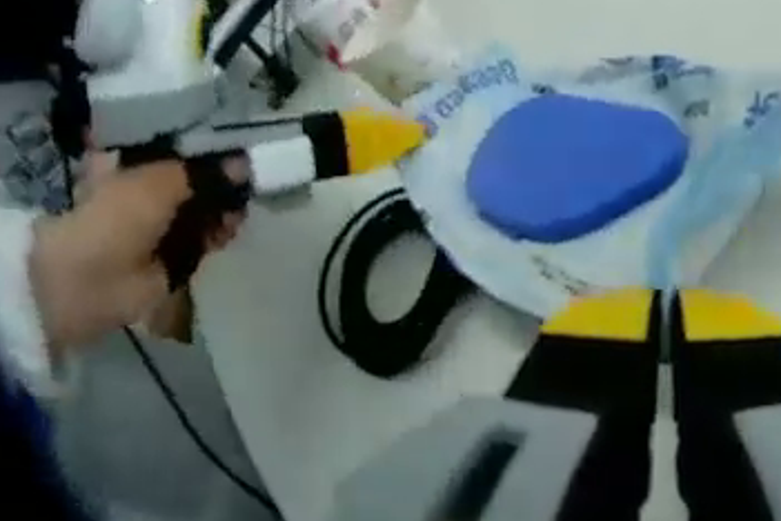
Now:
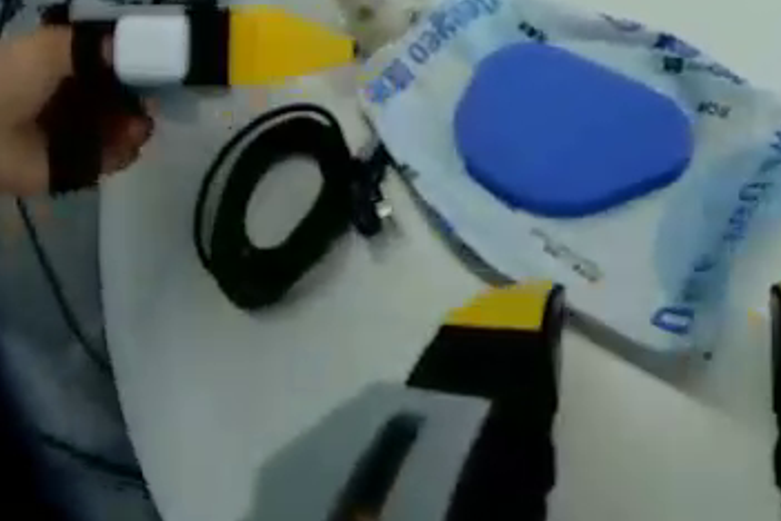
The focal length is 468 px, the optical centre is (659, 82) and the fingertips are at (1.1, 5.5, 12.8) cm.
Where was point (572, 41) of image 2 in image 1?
[575, 87]
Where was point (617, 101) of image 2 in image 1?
[611, 126]
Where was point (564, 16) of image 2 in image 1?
[568, 70]
